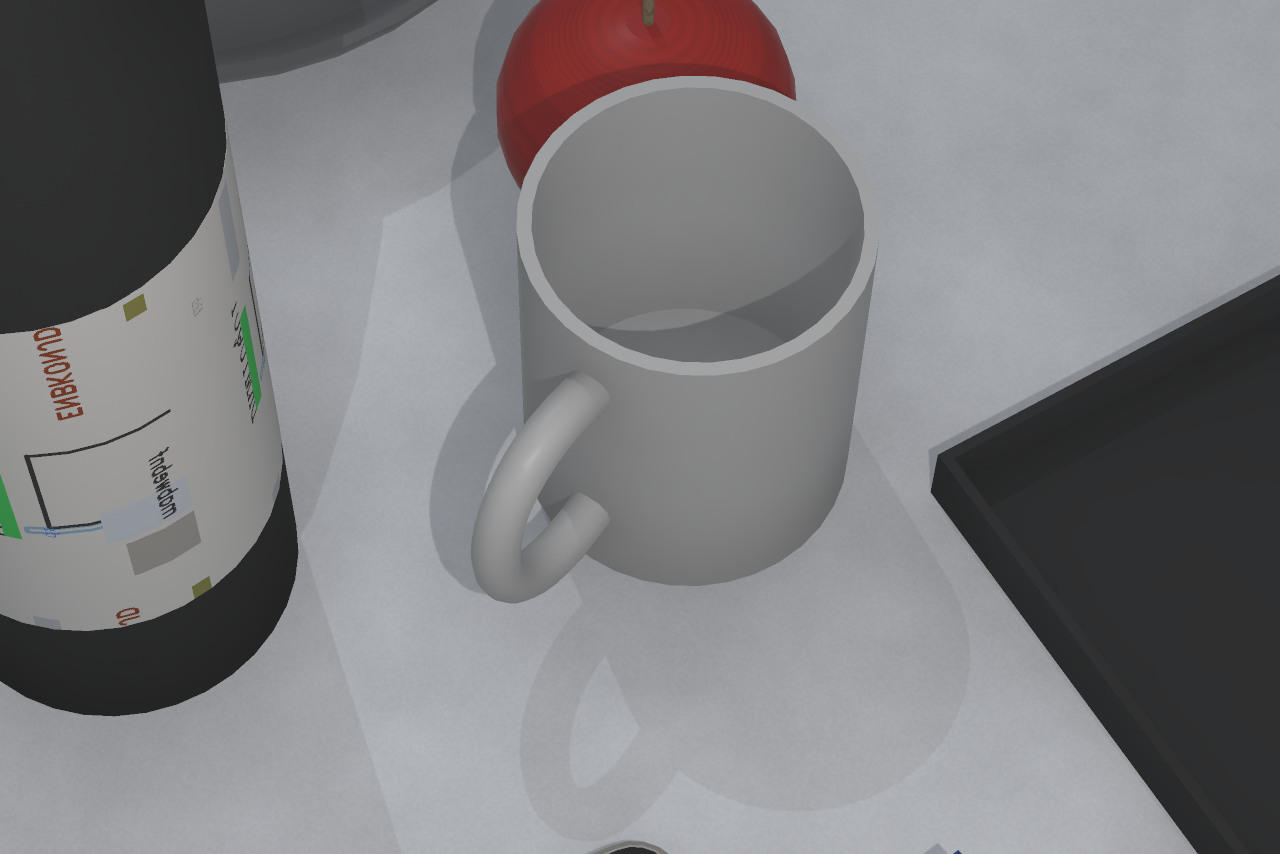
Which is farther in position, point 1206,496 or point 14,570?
point 1206,496

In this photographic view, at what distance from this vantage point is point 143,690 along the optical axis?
0.630 metres

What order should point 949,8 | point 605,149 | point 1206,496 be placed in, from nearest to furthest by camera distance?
point 605,149, point 1206,496, point 949,8

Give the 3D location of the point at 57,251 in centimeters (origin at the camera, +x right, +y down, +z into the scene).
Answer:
(-9.5, -2.9, 49.3)

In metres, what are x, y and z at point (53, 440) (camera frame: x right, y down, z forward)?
(-0.105, 0.002, 0.540)

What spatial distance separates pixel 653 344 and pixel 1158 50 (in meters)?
0.151

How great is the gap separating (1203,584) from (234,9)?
268mm

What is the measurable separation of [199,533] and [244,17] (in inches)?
7.21

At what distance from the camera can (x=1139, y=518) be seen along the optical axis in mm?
663

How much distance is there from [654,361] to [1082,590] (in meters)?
0.126

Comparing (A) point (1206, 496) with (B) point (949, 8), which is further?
(B) point (949, 8)

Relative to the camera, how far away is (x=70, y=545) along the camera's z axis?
0.574m

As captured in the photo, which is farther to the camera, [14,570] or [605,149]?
[605,149]

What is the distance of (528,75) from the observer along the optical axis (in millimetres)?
662

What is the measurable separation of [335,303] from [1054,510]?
0.170m

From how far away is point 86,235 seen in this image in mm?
494

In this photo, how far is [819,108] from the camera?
0.722 m

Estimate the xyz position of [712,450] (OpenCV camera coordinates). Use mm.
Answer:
(15, 5, 606)

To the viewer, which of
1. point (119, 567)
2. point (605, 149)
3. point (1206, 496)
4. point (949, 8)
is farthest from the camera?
point (949, 8)

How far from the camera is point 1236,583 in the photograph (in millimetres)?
655

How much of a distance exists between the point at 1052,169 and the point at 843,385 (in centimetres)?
12.4

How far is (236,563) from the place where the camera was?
61.1 centimetres

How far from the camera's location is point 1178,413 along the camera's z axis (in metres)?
0.676
